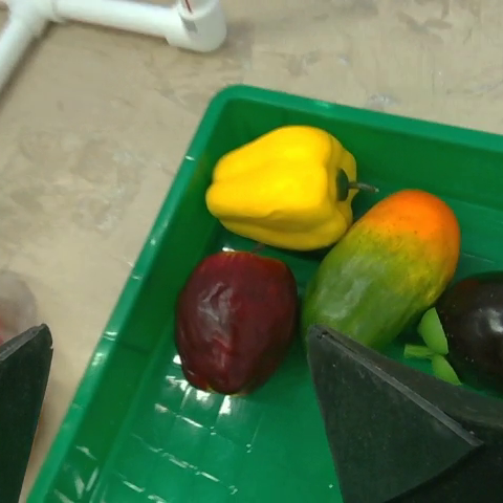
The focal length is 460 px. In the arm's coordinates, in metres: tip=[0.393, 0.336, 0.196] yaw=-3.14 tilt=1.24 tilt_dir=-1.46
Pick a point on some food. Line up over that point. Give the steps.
Food: pixel (237, 301)
Spot straight below the gripper: (241, 384)
Error right in the picture ~ 0.003 m
Error up in the picture ~ 0.042 m
Picture right, in the arm's axes = (cos(yaw), sin(yaw)) = (cos(-3.14), sin(-3.14)) = (-1.000, -0.002)
Picture up, in the arm's axes = (-sin(yaw), cos(yaw)) = (0.002, -1.000)
Move = error right * picture right + error up * picture up = 0.003 * (-1.000, -0.002) + 0.042 * (0.002, -1.000) = (-0.003, -0.042) m
New position = tip + move = (0.393, 0.336) + (-0.003, -0.042) = (0.390, 0.294) m
Distance to move = sqrt((-0.003)**2 + (-0.042)**2) = 0.042 m
Lined up to begin with (within 0.02 m)? 0.042 >= 0.02, so no
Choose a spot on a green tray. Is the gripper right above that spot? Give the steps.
Green tray: pixel (159, 442)
Spot straight below the gripper: (241, 384)
Error right in the picture ~ -0.067 m
Error up in the picture ~ -0.027 m
Picture right, in the arm's axes = (cos(yaw), sin(yaw)) = (cos(-3.14), sin(-3.14)) = (-1.000, -0.002)
Picture up, in the arm's axes = (-sin(yaw), cos(yaw)) = (0.002, -1.000)
Move = error right * picture right + error up * picture up = -0.067 * (-1.000, -0.002) + (-0.027) * (0.002, -1.000) = (0.067, 0.027) m
New position = tip + move = (0.393, 0.336) + (0.067, 0.027) = (0.460, 0.363) m
Distance to move = sqrt(0.067**2 + 0.027**2) = 0.072 m
Lined up (within 0.02 m)? 0.072 >= 0.02, so no
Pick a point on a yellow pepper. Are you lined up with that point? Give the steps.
Yellow pepper: pixel (283, 189)
Spot straight below the gripper: (241, 384)
Error right in the picture ~ 0.033 m
Error up in the picture ~ 0.106 m
Picture right, in the arm's axes = (cos(yaw), sin(yaw)) = (cos(-3.14), sin(-3.14)) = (-1.000, -0.002)
Picture up, in the arm's axes = (-sin(yaw), cos(yaw)) = (0.002, -1.000)
Move = error right * picture right + error up * picture up = 0.033 * (-1.000, -0.002) + 0.106 * (0.002, -1.000) = (-0.033, -0.106) m
New position = tip + move = (0.393, 0.336) + (-0.033, -0.106) = (0.360, 0.230) m
Distance to move = sqrt((-0.033)**2 + (-0.106)**2) = 0.111 m
Lined up (within 0.02 m)? 0.111 >= 0.02, so no
